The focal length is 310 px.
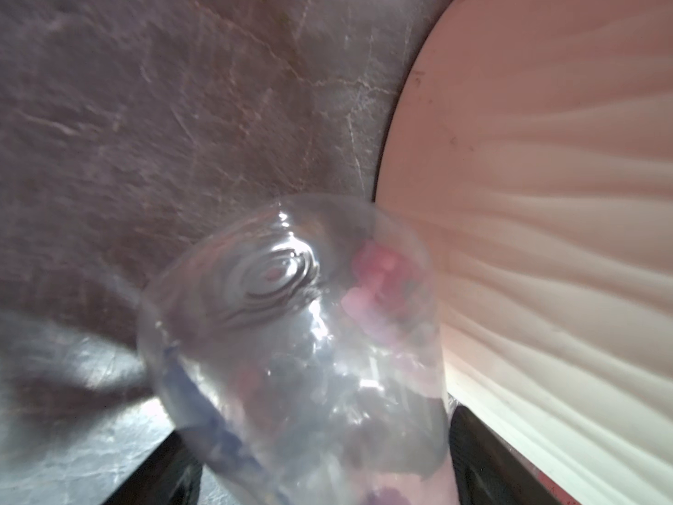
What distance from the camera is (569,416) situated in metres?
0.09

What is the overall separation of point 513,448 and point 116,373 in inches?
5.63

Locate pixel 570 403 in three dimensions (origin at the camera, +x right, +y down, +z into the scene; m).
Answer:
(0.062, 0.037, 0.085)

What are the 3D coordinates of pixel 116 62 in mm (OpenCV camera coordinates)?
(-51, -41, 70)

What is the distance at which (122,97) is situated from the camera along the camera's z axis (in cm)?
7.3

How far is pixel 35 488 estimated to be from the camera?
83 millimetres

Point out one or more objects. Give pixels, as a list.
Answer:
- bottle (295, 357)

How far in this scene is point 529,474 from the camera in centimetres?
7.0

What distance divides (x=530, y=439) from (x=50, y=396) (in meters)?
0.14

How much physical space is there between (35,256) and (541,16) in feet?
0.48

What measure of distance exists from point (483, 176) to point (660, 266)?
0.04 m

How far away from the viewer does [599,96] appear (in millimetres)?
74

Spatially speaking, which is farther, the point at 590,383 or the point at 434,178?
the point at 434,178

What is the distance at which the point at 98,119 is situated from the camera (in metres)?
0.07

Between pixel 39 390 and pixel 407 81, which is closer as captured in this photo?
pixel 39 390

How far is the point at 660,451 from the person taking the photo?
0.232ft

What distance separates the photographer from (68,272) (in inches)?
2.96

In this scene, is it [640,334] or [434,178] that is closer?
[640,334]
